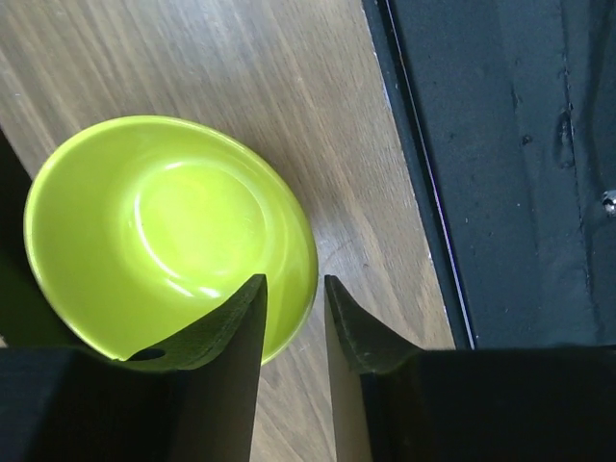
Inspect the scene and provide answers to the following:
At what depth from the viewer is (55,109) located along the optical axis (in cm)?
17.6

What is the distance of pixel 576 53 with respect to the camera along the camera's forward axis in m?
0.156

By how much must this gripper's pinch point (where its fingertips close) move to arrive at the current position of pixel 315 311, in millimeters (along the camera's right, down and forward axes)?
(9, 24, 62)

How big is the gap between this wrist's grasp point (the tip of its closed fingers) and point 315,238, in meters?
0.049

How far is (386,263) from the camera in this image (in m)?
0.197

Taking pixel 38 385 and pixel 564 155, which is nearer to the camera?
pixel 38 385

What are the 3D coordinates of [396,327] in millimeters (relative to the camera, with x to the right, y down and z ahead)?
(48, 52, 213)

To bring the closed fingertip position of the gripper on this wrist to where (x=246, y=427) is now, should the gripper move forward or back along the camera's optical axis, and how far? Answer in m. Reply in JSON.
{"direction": "back", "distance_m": 0.049}

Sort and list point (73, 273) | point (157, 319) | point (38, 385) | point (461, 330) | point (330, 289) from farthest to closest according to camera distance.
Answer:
1. point (461, 330)
2. point (157, 319)
3. point (73, 273)
4. point (330, 289)
5. point (38, 385)

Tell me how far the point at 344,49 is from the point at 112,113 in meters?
0.111

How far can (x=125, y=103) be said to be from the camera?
173mm

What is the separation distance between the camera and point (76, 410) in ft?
0.112

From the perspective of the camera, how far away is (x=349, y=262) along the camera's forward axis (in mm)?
198

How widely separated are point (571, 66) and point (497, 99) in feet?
0.102

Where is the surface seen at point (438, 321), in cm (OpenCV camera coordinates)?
(7.1, 4.8, 20.9)

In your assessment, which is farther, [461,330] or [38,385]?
[461,330]

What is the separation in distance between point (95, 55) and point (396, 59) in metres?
0.133

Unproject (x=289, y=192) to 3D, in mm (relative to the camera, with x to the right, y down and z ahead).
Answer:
(-8, -15, 135)

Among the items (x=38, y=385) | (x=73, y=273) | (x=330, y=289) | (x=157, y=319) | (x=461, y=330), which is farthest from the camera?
(x=461, y=330)

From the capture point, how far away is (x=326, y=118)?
0.172 metres

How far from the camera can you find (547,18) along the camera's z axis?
0.152 m

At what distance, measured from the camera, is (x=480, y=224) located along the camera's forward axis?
0.187 m

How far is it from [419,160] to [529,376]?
6.14 inches

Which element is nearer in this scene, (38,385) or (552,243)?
(38,385)

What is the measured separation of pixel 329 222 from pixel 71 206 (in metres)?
0.113

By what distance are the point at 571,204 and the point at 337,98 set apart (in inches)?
4.85

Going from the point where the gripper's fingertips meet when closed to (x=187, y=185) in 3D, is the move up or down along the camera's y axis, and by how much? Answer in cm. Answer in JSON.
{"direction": "up", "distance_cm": 4.2}
